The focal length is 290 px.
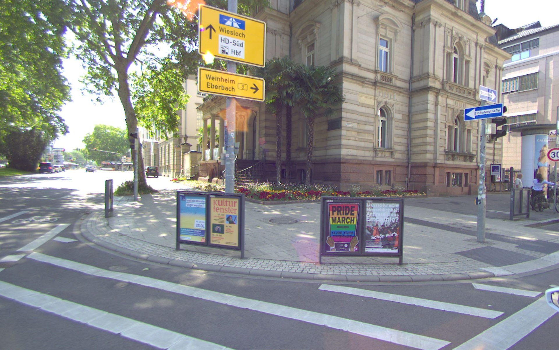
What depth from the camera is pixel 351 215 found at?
4955 mm

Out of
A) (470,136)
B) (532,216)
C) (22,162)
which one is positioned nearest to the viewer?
(532,216)

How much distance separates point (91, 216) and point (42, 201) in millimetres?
4671

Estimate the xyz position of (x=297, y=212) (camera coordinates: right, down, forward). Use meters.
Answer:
(0.51, 1.13, 9.53)

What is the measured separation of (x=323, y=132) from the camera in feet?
57.3

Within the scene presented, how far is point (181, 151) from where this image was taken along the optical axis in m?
33.3

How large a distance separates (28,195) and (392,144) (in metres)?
19.6

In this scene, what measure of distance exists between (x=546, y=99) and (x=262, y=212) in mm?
38373

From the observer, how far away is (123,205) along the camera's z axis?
1065 centimetres

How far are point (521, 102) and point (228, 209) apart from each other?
41.4 m

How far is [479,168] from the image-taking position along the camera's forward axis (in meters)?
24.7

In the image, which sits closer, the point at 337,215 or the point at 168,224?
the point at 337,215

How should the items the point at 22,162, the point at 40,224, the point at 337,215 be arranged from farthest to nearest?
the point at 22,162, the point at 40,224, the point at 337,215

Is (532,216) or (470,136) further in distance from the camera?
(470,136)

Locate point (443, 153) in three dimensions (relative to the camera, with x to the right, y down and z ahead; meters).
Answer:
(10.88, -1.50, 19.28)

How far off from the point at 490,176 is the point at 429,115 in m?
11.7

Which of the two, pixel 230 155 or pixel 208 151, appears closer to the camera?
pixel 230 155

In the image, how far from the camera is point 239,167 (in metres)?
18.7

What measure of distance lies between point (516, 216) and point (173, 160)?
113 ft

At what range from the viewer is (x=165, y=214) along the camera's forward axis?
881cm

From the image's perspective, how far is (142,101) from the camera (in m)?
21.0

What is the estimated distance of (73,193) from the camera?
1440cm

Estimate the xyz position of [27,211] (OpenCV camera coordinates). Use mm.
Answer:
(-7973, 1031, 9002)
